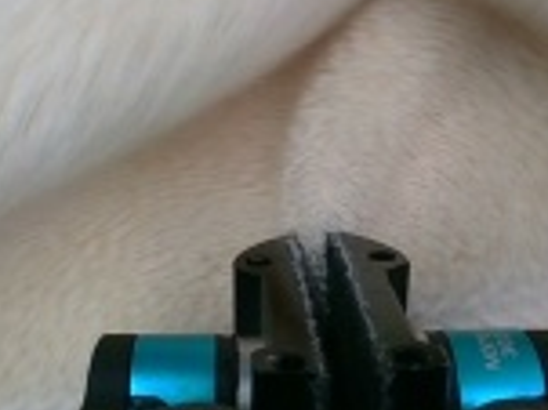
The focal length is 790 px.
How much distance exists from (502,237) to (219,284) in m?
0.051

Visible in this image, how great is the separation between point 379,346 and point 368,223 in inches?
2.21

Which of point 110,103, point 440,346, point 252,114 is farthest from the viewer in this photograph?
point 252,114

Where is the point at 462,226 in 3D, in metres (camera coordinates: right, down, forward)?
(0.033, 0.004, 0.143)

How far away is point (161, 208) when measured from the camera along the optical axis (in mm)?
147

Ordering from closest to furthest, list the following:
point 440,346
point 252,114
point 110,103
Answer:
point 440,346
point 110,103
point 252,114

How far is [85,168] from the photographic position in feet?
0.447

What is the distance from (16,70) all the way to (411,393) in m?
0.082

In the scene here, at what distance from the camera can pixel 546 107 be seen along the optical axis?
0.531 ft

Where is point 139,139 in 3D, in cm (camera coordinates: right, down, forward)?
(-2.4, -1.1, 14.0)

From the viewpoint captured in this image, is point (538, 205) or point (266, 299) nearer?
point (266, 299)

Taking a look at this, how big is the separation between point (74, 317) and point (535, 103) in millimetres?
99

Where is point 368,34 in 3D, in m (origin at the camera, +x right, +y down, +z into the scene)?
(0.018, -0.033, 0.161)

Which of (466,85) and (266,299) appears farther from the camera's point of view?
(466,85)

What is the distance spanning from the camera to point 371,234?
0.138 meters

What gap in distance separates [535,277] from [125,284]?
2.89 inches

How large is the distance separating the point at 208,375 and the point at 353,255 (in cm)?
3.2

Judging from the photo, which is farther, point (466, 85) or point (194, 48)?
point (466, 85)

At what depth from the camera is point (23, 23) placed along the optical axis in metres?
0.129

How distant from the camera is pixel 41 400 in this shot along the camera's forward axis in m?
0.128

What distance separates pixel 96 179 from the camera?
0.146 meters

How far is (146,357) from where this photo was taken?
8.7 centimetres

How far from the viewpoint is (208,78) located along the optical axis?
138 mm
